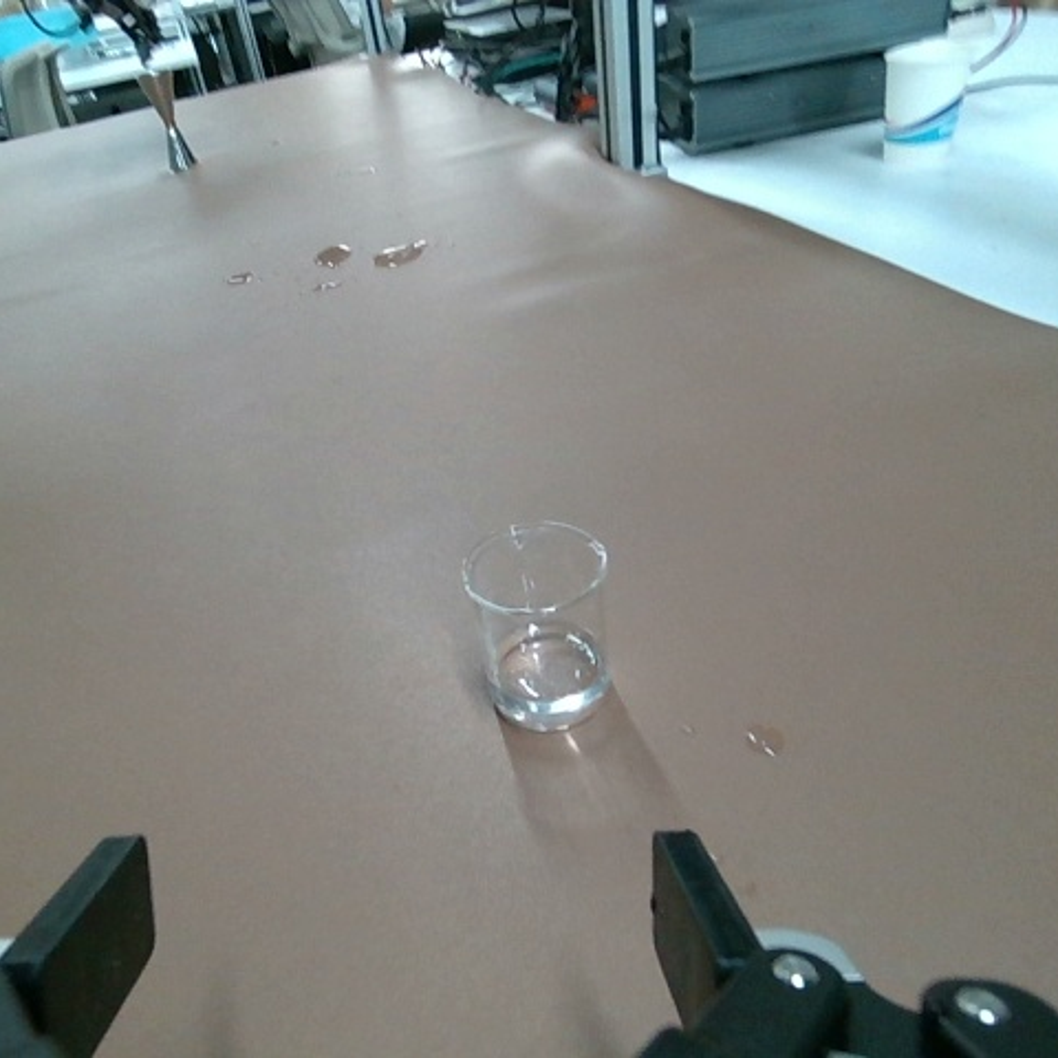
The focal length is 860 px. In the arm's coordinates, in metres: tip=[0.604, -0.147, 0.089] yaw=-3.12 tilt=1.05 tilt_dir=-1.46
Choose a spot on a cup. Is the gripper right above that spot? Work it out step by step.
Cup: at (567, 666)
Going straight down, the gripper lands at: (478, 1051)
Offset right in the image: about 0.037 m
Offset up in the image: about 0.107 m
Image right, in the arm's axes = (cos(yaw), sin(yaw)) = (cos(-3.12), sin(-3.12)) = (-1.000, -0.022)
Image up, in the arm's axes = (-sin(yaw), cos(yaw)) = (0.022, -1.000)
Move = offset right * image right + offset up * image up = 0.037 * (-1.000, -0.022) + 0.107 * (0.022, -1.000) = (-0.035, -0.108) m
New position = tip + move = (0.604, -0.147) + (-0.035, -0.108) = (0.569, -0.255) m
Distance to move = sqrt((-0.035)^2 + (-0.108)^2) = 0.114 m
Lined up (within 0.02 m)? 0.114 >= 0.02, so no
